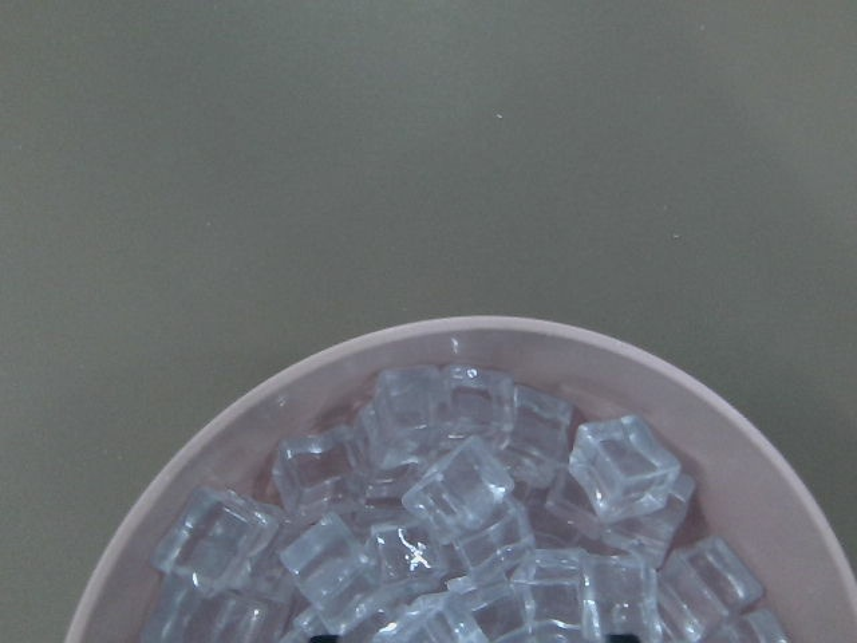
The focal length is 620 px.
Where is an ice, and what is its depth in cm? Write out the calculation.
Position in the image: (626, 472)
Edges: (596, 422), (652, 510)
Size in pixels = √((652 − 596)² + (510 − 422)²) = 104 px
Physical size ≈ 3.0 cm
Depth = focal length × physical size / size in pixels = 620 × 3.0 / 104 = 17.9 cm
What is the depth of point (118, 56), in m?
0.255
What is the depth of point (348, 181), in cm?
25.9
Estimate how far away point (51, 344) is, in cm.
23.6
